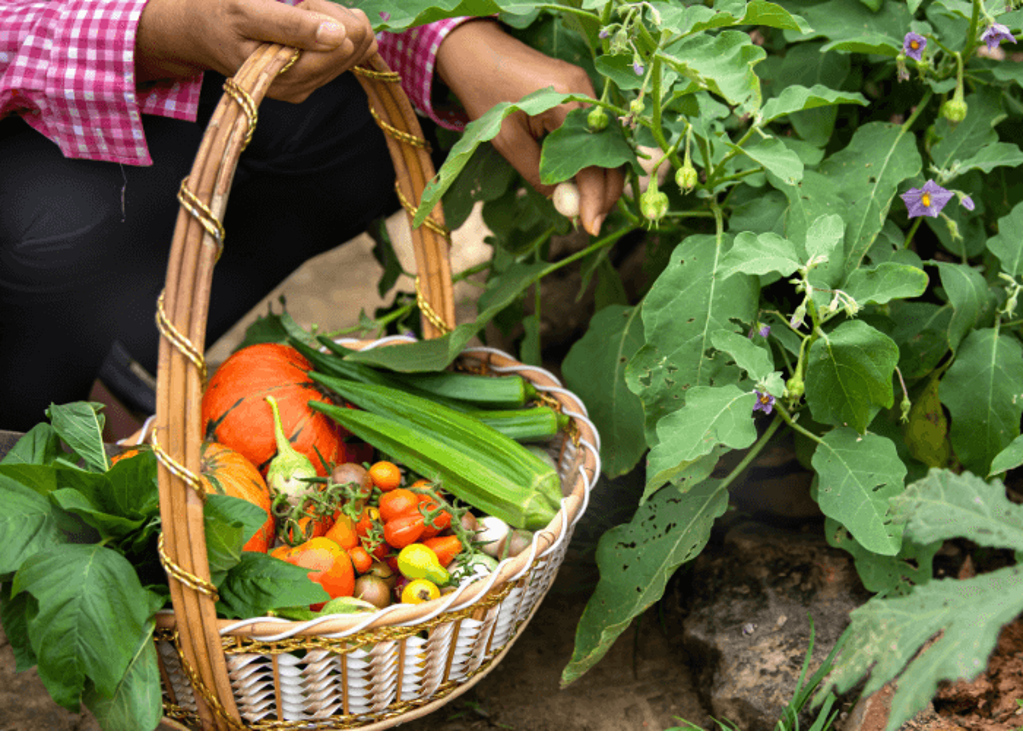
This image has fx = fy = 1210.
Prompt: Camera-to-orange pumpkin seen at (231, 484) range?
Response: The distance from the camera to the orange pumpkin seen at (231, 484) is 735 millimeters.

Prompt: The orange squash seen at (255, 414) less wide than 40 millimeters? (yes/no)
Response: no

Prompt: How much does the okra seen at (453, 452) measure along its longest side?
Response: A ruler laid along the okra seen at (453, 452) would read about 178 millimeters.

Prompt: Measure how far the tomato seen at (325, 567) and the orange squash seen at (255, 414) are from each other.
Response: Measured in 3D, the distance from the tomato seen at (325, 567) to the orange squash seen at (255, 414) is 139 millimeters.

